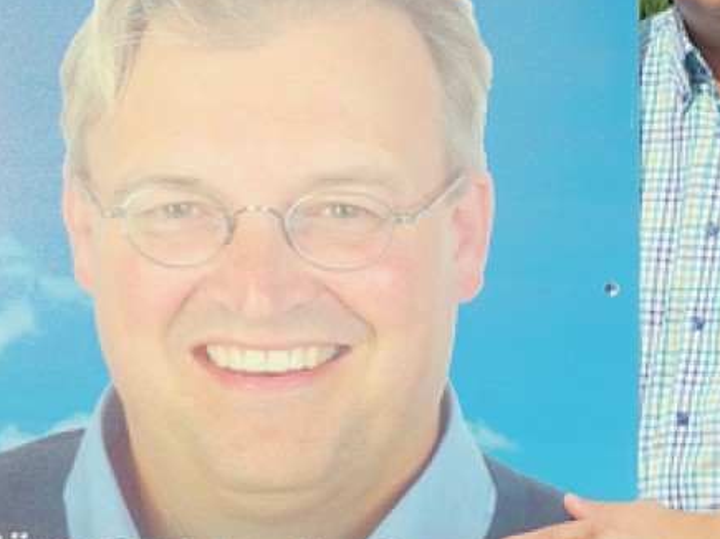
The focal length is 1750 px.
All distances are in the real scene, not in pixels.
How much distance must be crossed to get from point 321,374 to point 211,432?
16 centimetres

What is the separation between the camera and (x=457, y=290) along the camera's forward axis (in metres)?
2.24

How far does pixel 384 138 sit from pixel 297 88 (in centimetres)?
13

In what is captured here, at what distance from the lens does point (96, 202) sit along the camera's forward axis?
2.29 metres

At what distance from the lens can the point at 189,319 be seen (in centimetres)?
224

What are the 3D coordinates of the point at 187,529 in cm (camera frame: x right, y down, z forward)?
(-22, 33, 223)

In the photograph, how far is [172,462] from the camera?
7.38 ft

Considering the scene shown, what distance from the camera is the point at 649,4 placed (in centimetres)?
549

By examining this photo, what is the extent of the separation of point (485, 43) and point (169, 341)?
56 cm

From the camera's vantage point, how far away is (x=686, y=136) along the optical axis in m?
2.18

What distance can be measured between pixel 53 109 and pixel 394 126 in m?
0.45

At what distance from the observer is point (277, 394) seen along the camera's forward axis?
7.30ft

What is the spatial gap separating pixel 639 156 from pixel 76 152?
0.73 meters

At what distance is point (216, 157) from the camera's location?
7.38ft

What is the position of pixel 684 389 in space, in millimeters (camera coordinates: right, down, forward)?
(387, 144, 2078)

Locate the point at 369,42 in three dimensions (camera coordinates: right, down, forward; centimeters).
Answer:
(1, -30, 229)

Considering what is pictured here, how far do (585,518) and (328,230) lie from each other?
1.58 feet

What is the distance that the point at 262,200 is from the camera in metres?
2.23
